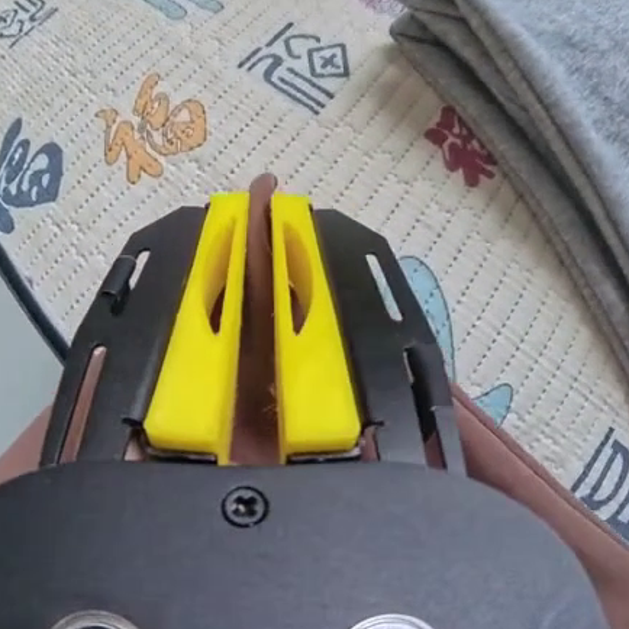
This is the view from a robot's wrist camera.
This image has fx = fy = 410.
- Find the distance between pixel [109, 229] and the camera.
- approx. 26.4 cm
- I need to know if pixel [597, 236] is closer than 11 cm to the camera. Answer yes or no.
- no
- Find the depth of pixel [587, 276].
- approx. 25.8 cm
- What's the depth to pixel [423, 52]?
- approx. 27.0 cm
